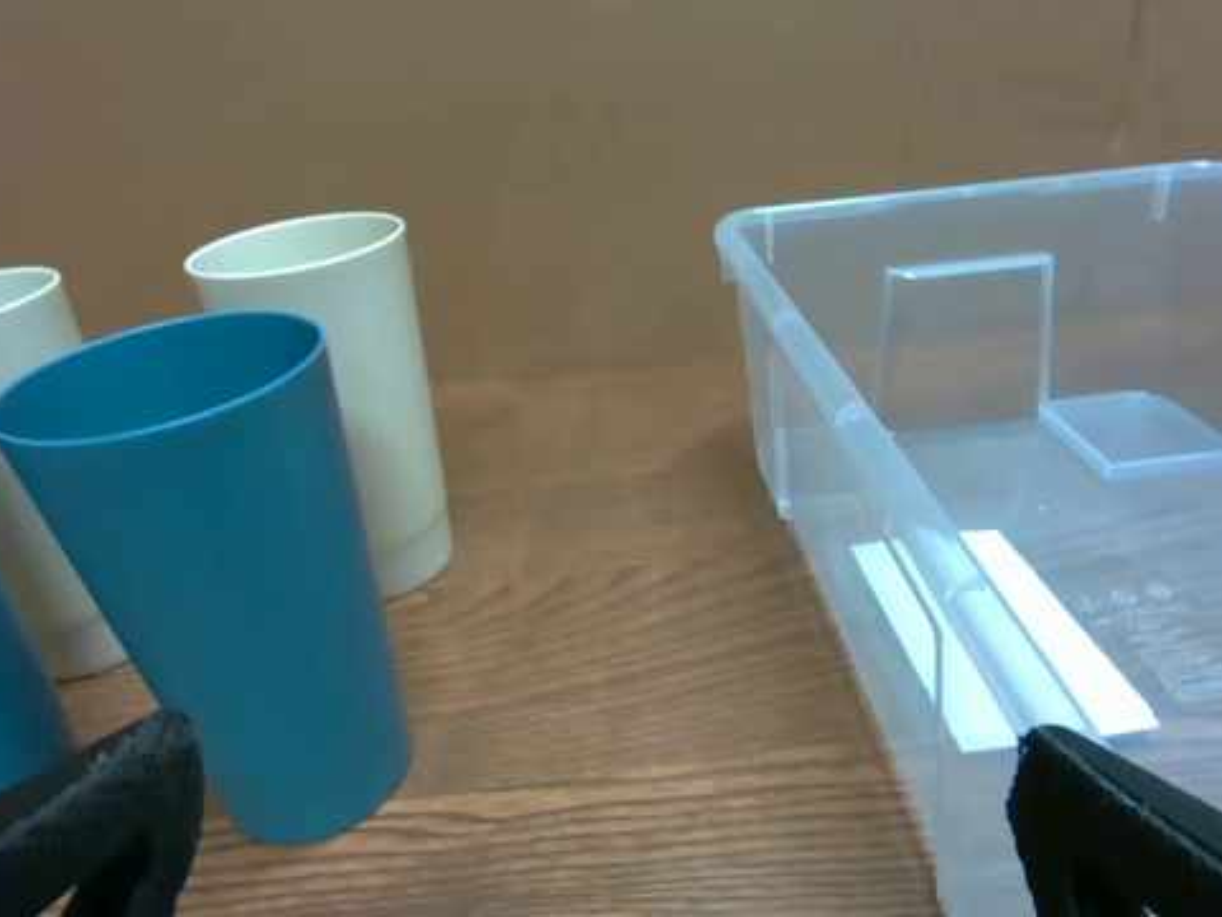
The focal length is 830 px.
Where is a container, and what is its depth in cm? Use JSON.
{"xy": [1088, 365], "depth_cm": 46.7}
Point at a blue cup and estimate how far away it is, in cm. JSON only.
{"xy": [166, 434], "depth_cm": 20.0}
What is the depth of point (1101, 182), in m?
0.422
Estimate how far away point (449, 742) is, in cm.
31.7
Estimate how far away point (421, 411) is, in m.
0.378
